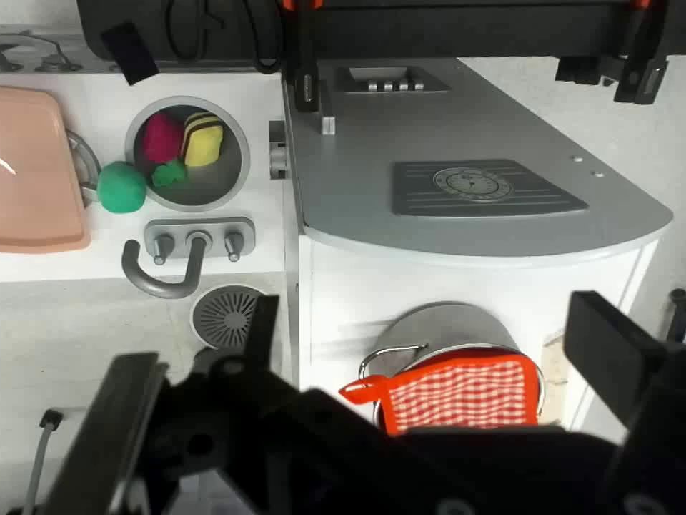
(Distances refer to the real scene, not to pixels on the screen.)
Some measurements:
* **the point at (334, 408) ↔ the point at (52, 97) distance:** 26.4 in
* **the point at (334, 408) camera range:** 3.7 in
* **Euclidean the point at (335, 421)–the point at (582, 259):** 10.7 in
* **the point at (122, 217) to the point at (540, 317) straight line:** 22.8 in
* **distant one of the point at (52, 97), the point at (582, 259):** The point at (52, 97)
